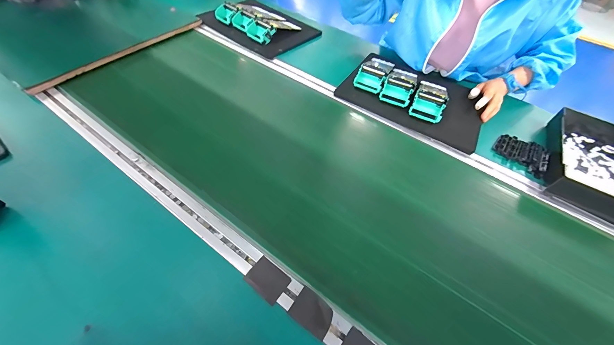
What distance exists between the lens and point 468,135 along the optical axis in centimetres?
59.3

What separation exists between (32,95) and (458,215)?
1.036m

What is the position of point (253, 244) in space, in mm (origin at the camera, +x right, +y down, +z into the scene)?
(-85, 116, 413)

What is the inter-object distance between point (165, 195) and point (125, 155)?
151 millimetres

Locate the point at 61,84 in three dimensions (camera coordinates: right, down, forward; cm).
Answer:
(-59.0, -21.2, 62.1)

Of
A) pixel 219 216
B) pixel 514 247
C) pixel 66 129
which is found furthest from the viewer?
pixel 66 129

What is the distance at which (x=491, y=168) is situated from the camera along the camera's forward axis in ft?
1.815

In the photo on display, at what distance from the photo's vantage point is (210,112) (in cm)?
62.9

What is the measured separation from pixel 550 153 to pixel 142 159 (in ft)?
2.770

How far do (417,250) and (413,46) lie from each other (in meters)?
0.544

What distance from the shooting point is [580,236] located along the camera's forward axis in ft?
1.636

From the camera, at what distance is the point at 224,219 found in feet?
1.438

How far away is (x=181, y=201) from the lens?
18.26 inches

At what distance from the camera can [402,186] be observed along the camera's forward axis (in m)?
0.724

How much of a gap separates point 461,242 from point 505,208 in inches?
4.64

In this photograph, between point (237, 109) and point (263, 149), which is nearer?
point (237, 109)

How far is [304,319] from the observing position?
359mm

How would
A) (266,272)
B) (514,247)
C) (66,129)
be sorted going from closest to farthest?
1. (266,272)
2. (514,247)
3. (66,129)

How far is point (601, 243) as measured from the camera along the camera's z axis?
19.43 inches

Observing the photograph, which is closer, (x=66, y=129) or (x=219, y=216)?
(x=219, y=216)

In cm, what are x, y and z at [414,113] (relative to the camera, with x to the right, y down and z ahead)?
(25.1, -13.8, 60.4)

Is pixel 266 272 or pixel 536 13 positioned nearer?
pixel 266 272

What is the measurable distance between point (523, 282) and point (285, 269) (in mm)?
445
